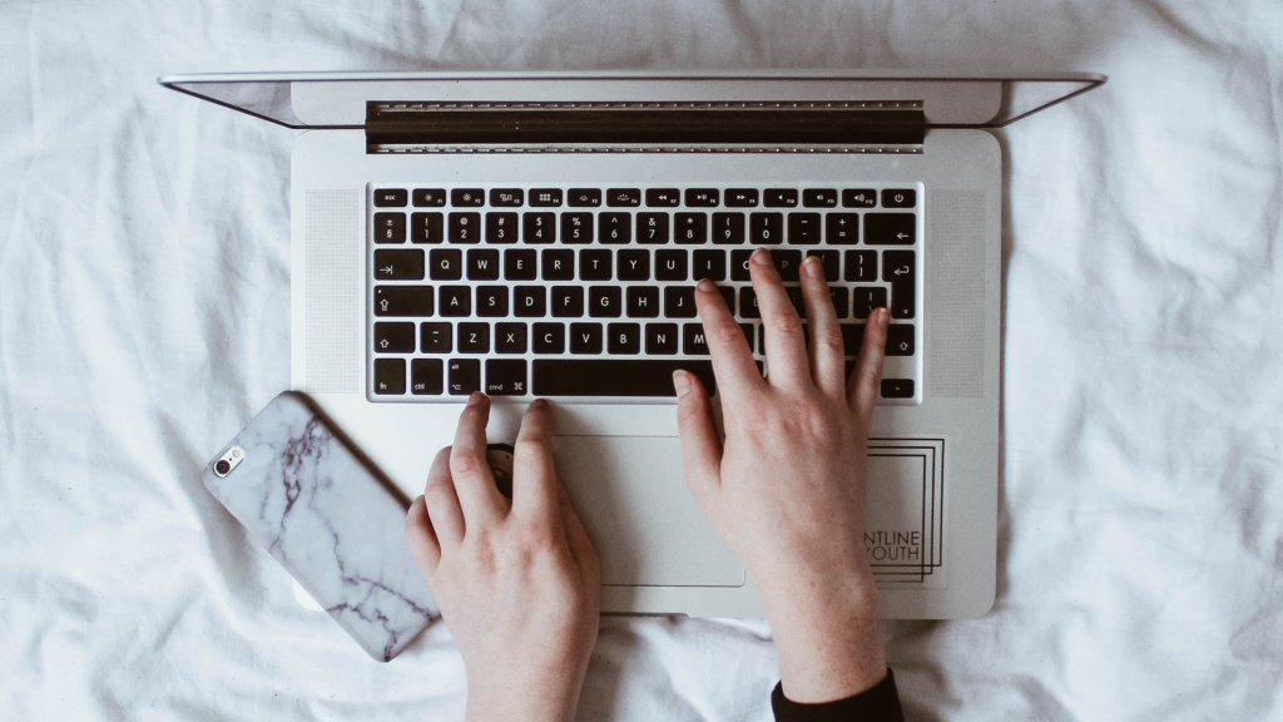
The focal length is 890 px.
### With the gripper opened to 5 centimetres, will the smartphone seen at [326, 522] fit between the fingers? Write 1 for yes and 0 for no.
0

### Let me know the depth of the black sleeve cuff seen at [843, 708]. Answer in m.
0.414 metres.

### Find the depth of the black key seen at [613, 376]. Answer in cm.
43.4 centimetres.

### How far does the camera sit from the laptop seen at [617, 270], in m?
0.433 metres.

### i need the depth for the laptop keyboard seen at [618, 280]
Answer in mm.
434 millimetres.

